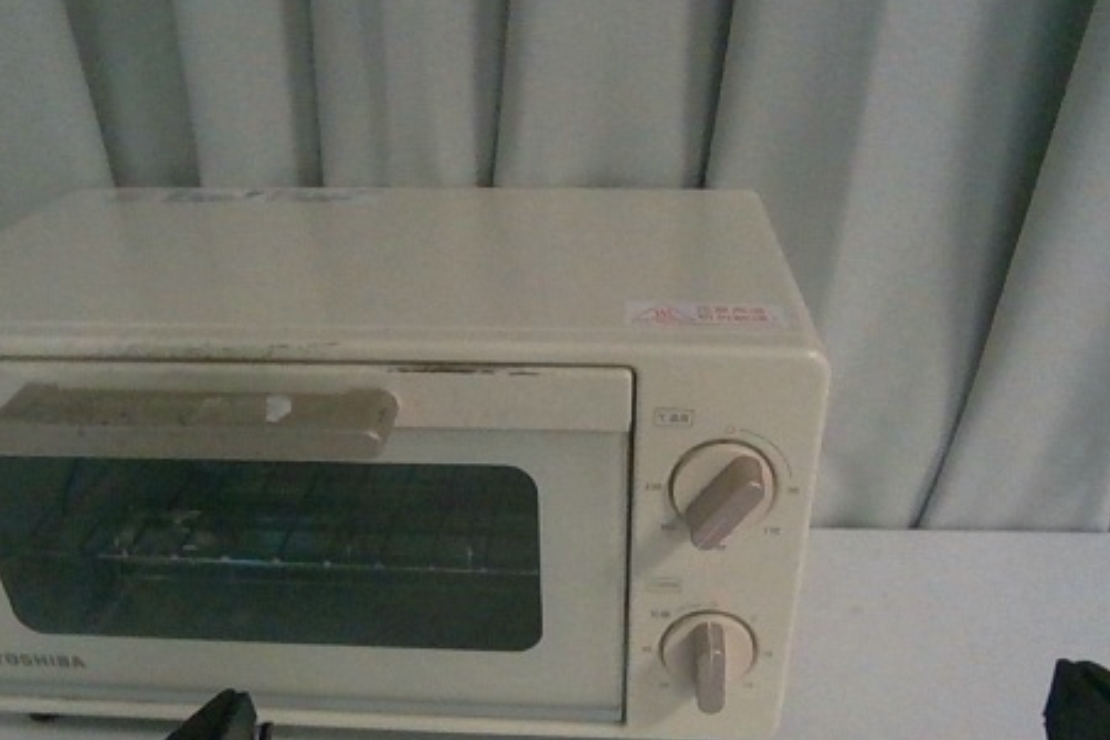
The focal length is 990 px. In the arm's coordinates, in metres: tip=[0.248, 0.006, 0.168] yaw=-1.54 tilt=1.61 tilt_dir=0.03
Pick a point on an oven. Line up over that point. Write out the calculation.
Oven: at (324, 455)
Going straight down, the gripper lands: below the image
Offset right in the image ~ -0.078 m
Offset up in the image ~ 0.203 m
Image right, in the arm's axes = (cos(yaw), sin(yaw)) = (cos(-1.54), sin(-1.54)) = (0.031, -1.000)
Image up, in the arm's axes = (-sin(yaw), cos(yaw)) = (1.000, 0.031)
Move = offset right * image right + offset up * image up = -0.078 * (0.031, -1.000) + 0.203 * (1.000, 0.031) = (0.201, 0.084) m
Goal = tip + move = (0.248, 0.006) + (0.201, 0.084) = (0.449, 0.090) m
Distance to move = sqrt(0.201**2 + 0.084**2) = 0.218 m
Lined up to begin with (within 0.02 m)? 0.218 >= 0.02, so no
